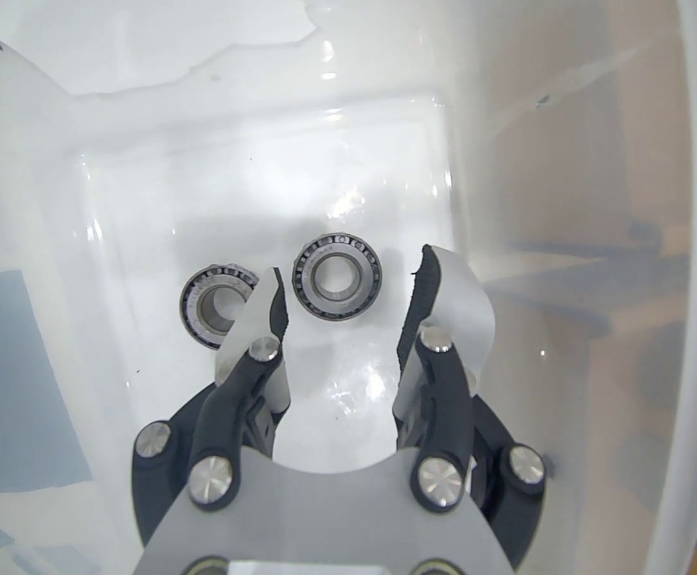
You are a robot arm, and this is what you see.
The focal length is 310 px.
Operator: Which of the two, point x=608, y=537 or point x=227, y=205, is further from the camera?
Options: point x=608, y=537 | point x=227, y=205
Robot: point x=227, y=205
Operator: I need the actual distance from point x=608, y=537 to point x=140, y=338, not the on-screen one.
Options: 0.19 m | 0.02 m | 0.05 m | 0.10 m
Robot: 0.19 m
Operator: I'm trying to figure out how much farther back point x=26, y=413 is than point x=421, y=68. Any idea (metres)? Round it.
Robot: 0.02 m
